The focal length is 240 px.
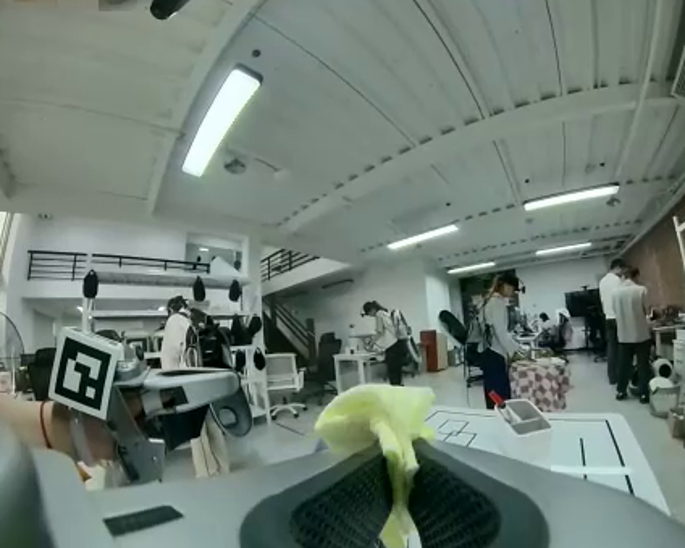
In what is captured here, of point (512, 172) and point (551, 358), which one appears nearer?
point (551, 358)

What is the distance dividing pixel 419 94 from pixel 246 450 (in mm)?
3682

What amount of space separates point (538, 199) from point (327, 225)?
3.217 metres

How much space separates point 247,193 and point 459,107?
2.661m

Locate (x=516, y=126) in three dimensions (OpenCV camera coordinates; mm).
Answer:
(1428, -1386, 1710)

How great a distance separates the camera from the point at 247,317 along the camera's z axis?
10.631ft

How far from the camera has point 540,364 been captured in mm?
1449

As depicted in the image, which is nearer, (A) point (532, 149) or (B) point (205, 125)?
(B) point (205, 125)

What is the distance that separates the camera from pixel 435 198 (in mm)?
3368

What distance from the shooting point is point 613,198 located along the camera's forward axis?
6.560ft

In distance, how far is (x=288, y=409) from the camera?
3.353 metres

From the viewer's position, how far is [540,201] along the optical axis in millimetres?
2426

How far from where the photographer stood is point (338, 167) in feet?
9.315

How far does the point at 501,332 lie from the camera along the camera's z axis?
172.6 cm

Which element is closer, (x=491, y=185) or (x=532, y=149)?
(x=532, y=149)

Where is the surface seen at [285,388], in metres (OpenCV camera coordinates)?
(-0.836, 1.528, 3.149)

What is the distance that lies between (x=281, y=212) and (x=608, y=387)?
539.4 cm
